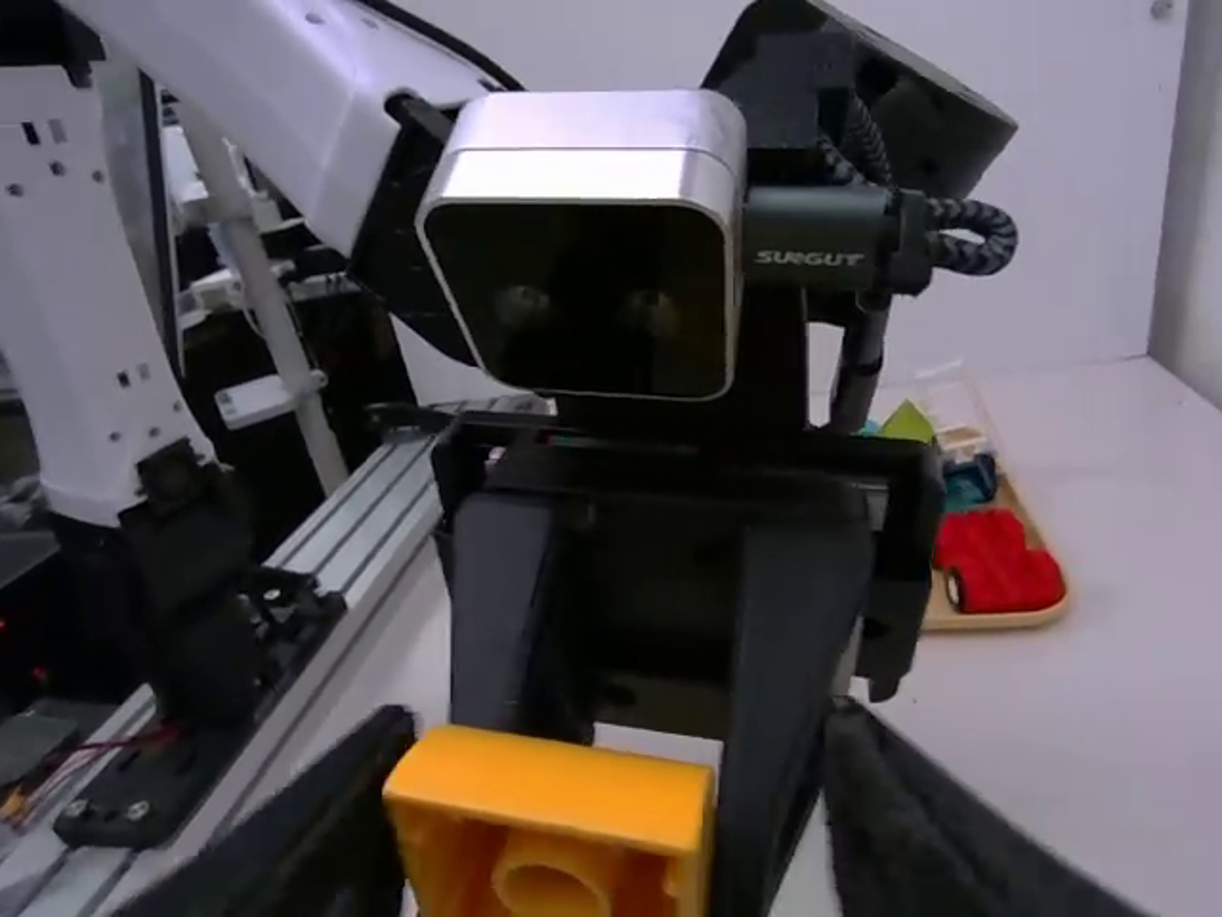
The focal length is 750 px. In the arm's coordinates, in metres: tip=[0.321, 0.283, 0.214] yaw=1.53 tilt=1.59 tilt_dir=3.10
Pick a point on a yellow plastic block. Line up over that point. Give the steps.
Yellow plastic block: at (516, 826)
Where the gripper would land: below the image
Offset right in the image ≈ -0.010 m
Offset up in the image ≈ -0.013 m (as if seen from straight overhead; perspective puts the point's pixel above the landing spot)
Image right, in the arm's axes = (cos(yaw), sin(yaw)) = (cos(1.53), sin(1.53)) = (0.041, 0.999)
Image up, in the arm's axes = (-sin(yaw), cos(yaw)) = (-0.999, 0.041)
Move = offset right * image right + offset up * image up = -0.010 * (0.041, 0.999) + (-0.013) * (-0.999, 0.041) = (0.013, -0.011) m
Goal = tip + move = (0.321, 0.283) + (0.013, -0.011) = (0.334, 0.272) m
Distance to move = sqrt(0.013^2 + (-0.011)^2) = 0.017 m
Lined up to begin with (within 0.02 m)? 0.017 < 0.02, so yes
